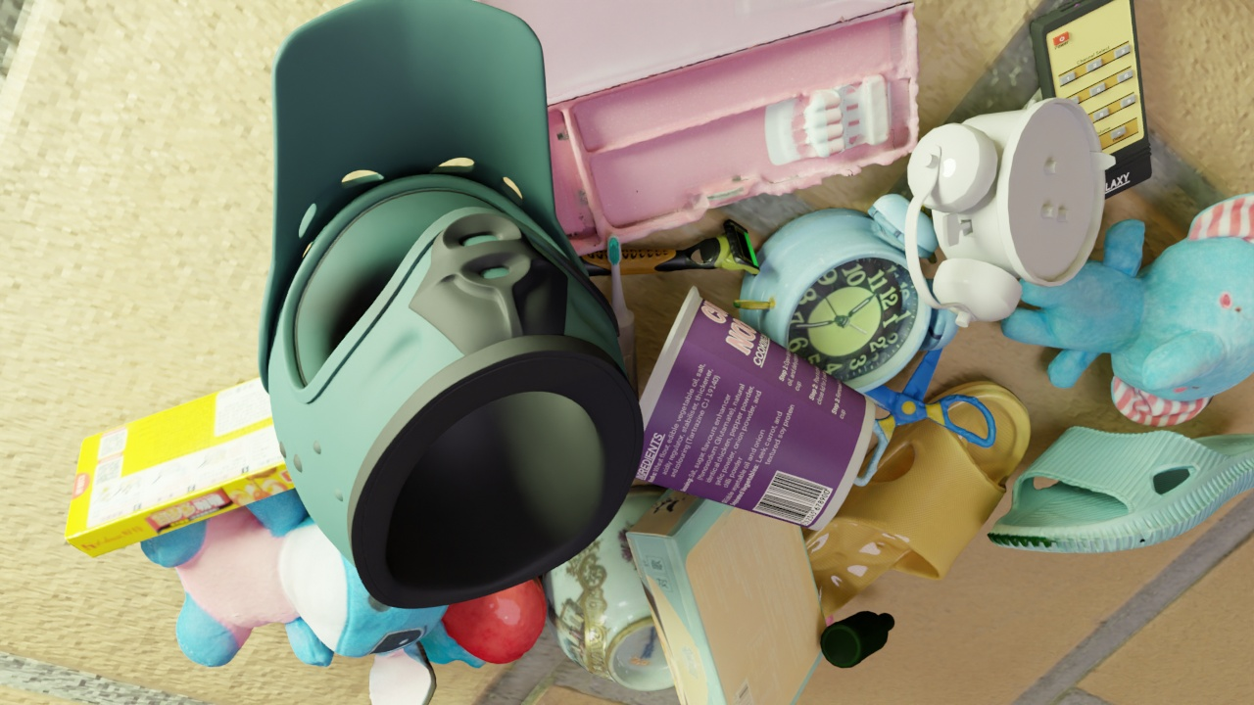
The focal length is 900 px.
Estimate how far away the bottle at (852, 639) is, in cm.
69.8
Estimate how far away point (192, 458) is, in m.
0.53
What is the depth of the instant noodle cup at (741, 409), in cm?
52.9
